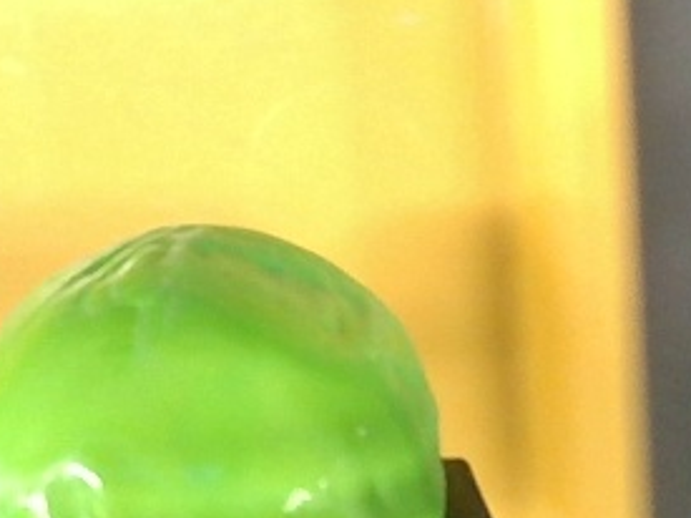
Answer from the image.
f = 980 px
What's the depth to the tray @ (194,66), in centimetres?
24.0 cm.

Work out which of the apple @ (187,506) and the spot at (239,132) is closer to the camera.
The apple @ (187,506).

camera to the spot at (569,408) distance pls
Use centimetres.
24.0 cm.

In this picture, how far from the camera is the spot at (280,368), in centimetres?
12.3 cm.

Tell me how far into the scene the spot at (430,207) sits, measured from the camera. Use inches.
9.6 in.

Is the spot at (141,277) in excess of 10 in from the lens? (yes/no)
No.

